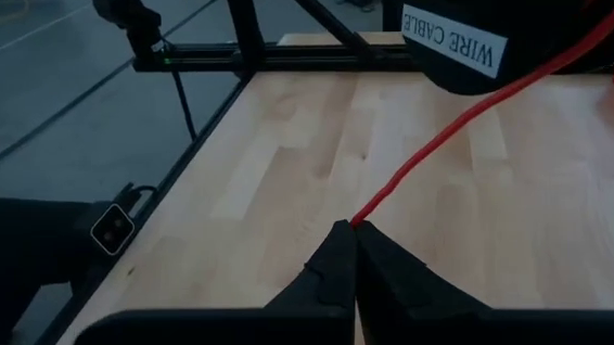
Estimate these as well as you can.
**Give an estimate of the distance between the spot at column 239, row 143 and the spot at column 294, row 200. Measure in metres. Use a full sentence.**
From the spot at column 239, row 143 to the spot at column 294, row 200 it is 0.151 m.

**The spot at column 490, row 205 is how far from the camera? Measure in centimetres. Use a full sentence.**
Along the camera's viewing axis, the spot at column 490, row 205 is 37.2 cm out.

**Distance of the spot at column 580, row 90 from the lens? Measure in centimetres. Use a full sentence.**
Measured from the camera, the spot at column 580, row 90 is 50.7 cm away.

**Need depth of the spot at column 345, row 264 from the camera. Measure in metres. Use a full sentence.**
Measured from the camera, the spot at column 345, row 264 is 0.075 m away.

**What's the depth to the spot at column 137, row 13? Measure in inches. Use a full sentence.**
The depth of the spot at column 137, row 13 is 27.5 in.

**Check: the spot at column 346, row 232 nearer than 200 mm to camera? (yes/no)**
Yes

